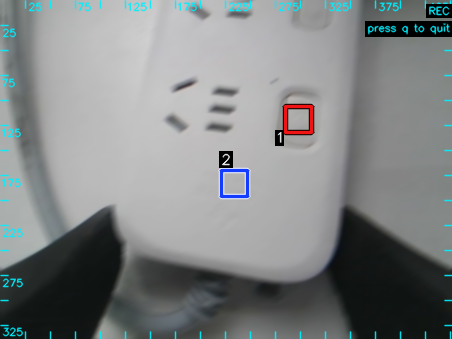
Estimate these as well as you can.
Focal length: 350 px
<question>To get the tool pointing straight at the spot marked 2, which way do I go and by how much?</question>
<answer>0.0 inches to the right and 1.2 inches up</answer>
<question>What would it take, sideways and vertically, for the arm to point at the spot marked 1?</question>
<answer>0.8 inches to the right and 1.8 inches up</answer>
